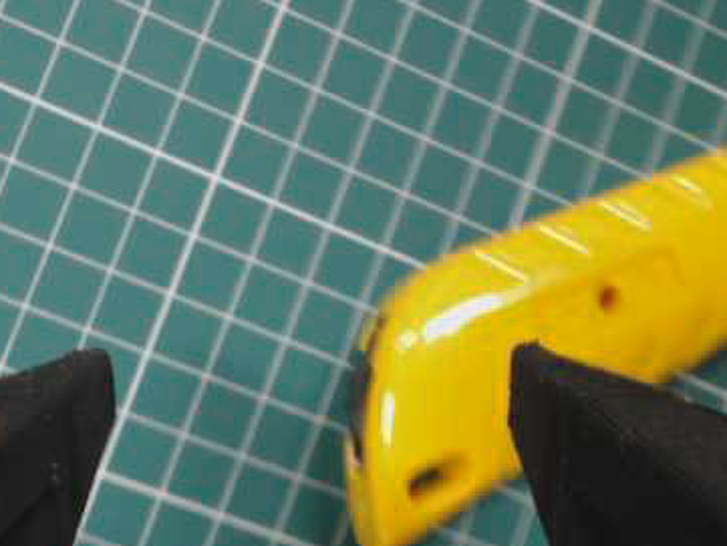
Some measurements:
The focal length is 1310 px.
What distance is the mat at 260,138 from the camera at? In centimetres, please.
Answer: 22.6 cm
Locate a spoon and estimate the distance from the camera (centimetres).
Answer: Not in view
